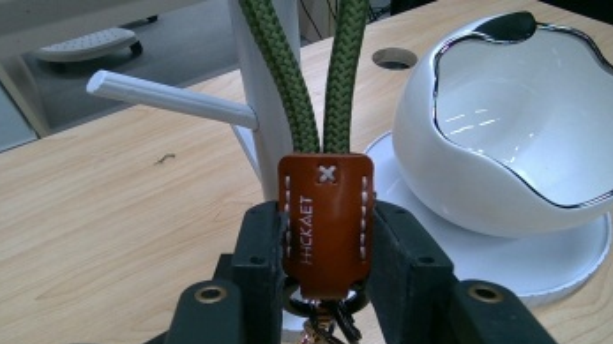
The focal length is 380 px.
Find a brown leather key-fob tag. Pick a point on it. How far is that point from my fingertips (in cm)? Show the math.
Where the fingertips would meet: pixel (317, 237), depth ~ 11.4 cm
Brown leather key-fob tag: pixel (327, 198), depth ~ 8.8 cm
Ahead = object depth - fingertip depth = 8.8 - 11.4 = -2.6 cm
Right of the fingertips ~ 0.0 cm
Down from the fingertips ~ -1.1 cm
Straight-line distance = sqrt(ahead**2 + right**2 + down**2) = sqrt((-2.6)**2 + 0.0**2 + (-1.1)**2) = 2.8 cm
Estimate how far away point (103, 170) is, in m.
0.33
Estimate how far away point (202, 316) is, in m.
0.06
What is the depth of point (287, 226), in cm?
9.3
